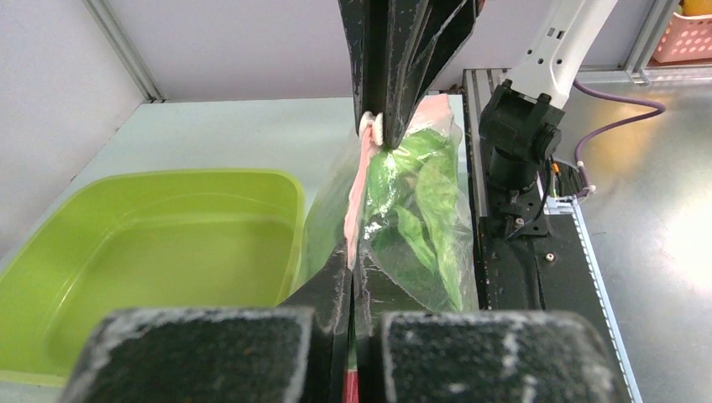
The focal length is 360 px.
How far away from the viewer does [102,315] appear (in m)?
0.461

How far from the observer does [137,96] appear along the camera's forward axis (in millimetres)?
825

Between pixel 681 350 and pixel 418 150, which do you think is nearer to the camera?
pixel 418 150

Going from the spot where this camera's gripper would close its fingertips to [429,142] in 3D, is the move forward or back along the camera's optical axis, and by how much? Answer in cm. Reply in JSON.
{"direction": "forward", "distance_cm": 6.0}

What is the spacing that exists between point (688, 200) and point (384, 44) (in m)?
0.517

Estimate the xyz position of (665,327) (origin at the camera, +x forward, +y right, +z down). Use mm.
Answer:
(367, 315, 129)

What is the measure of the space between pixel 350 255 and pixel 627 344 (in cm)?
38.4

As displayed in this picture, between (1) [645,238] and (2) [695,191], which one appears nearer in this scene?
(1) [645,238]

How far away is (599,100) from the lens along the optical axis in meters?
0.617

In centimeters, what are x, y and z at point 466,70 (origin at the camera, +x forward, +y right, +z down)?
(73.4, 22.0, -26.7)

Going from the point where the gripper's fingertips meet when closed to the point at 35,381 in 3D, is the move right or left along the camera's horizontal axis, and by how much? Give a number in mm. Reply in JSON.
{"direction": "left", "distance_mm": 300}

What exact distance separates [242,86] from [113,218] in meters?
0.417

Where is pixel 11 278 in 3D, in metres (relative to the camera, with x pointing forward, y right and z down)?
(0.428, -0.415, 0.091)

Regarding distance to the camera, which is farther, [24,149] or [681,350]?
[24,149]

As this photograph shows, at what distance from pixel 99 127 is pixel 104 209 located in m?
0.305

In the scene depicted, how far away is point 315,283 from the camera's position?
3.83 inches

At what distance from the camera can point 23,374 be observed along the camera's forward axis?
340mm

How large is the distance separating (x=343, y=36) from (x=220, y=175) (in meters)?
0.395

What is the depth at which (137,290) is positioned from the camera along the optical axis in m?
0.478

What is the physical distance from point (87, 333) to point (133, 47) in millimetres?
625

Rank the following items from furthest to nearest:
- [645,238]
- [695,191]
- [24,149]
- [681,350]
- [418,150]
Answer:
[24,149] > [695,191] > [645,238] > [681,350] > [418,150]

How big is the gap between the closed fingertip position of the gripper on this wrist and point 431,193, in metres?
0.069

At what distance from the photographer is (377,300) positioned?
8.5 centimetres

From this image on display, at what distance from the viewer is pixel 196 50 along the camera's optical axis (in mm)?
772

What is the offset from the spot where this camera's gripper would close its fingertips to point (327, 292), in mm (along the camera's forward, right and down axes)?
(-59, -6, 4)

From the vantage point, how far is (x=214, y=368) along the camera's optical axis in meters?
0.031

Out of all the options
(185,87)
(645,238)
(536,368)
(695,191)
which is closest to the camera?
(536,368)
